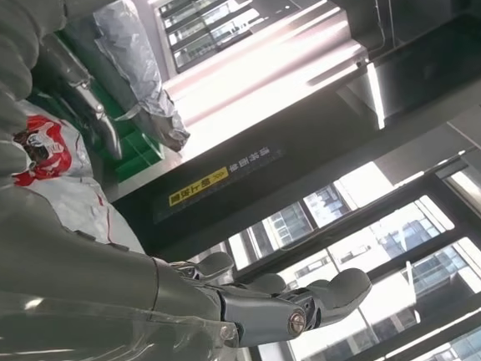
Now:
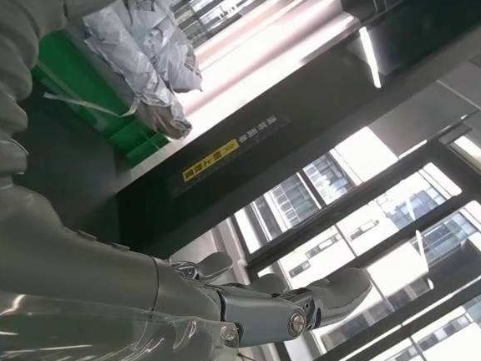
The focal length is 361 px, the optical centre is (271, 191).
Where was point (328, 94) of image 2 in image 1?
[325, 131]
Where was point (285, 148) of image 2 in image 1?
[276, 182]
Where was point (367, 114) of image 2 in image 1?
[365, 154]
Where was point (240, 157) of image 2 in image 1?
[228, 187]
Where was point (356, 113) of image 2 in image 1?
[354, 151]
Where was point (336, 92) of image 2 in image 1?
[333, 130]
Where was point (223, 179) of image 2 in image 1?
[210, 207]
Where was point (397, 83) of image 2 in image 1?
[395, 128]
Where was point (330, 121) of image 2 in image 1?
[324, 159]
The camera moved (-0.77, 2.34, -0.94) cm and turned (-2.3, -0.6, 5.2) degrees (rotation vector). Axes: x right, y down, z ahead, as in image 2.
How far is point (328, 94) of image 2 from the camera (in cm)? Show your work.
Same point in image 1: (325, 131)
Lens distortion: small
Without the rotation = (325, 131) rotated by (2.3, 0.6, -5.2) degrees = (323, 111)
Shift in y = 111 - 94 = 17 px
Pixels from centre = 111 - 191 = -80 px
Depth = (focal length × move down - pixels from centre × move ahead) / shift = (361 × 2.34 - (-80) × (-0.94)) / 17 = (844.74 - 75.2) / 17 = 769.54 / 17 = 45.3 cm
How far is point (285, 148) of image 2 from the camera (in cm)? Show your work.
Same point in image 1: (276, 182)
Lens distortion: small
Without the rotation = (276, 182) rotated by (2.3, 0.6, -5.2) degrees = (278, 167)
Shift in y = 167 - 148 = 19 px
Pixels from centre = 167 - 191 = -24 px
Depth = (focal length × move down - pixels from centre × move ahead) / shift = (361 × 2.34 - (-24) × (-0.94)) / 19 = (844.74 - 22.56) / 19 = 822.18 / 19 = 43.3 cm
